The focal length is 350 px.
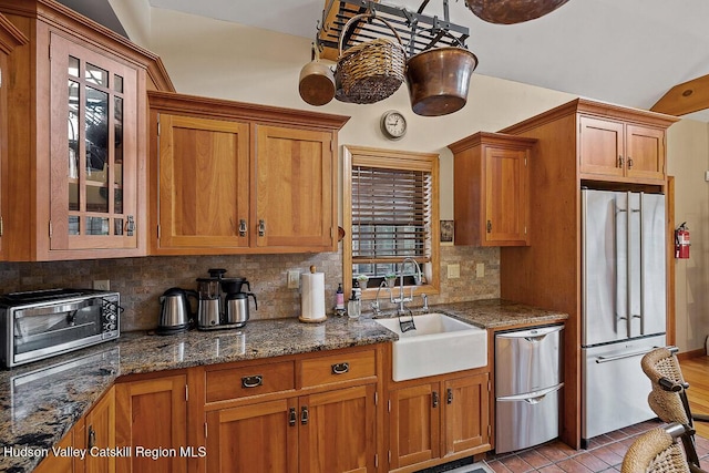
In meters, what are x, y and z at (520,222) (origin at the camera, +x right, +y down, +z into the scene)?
(1.32, -0.11, 2.77)

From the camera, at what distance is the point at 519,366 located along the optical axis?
230cm

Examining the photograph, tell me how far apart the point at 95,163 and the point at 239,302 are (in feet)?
3.36

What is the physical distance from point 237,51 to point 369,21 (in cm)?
118

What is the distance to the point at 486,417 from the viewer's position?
2234mm

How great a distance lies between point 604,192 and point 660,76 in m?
1.96

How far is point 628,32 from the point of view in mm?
2775

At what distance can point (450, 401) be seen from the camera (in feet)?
6.98

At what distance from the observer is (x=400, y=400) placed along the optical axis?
6.57 feet

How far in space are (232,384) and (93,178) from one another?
1133mm

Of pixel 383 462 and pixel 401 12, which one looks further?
pixel 383 462

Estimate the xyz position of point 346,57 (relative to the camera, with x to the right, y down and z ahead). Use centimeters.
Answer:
(-3, -65, 127)

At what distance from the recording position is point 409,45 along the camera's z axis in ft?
4.80

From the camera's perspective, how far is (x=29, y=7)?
133 cm

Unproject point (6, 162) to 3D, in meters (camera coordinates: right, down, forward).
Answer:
(-1.32, -0.28, 1.32)

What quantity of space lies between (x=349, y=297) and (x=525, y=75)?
2516mm

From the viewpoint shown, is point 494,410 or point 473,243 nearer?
point 494,410

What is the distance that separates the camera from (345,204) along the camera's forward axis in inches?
102

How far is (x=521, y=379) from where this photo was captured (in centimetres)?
231

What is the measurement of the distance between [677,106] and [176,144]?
4573mm

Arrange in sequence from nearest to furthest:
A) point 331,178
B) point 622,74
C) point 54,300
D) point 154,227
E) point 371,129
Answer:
1. point 54,300
2. point 154,227
3. point 331,178
4. point 371,129
5. point 622,74

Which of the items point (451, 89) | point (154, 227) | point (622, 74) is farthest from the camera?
point (622, 74)

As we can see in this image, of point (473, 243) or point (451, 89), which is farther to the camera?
point (473, 243)
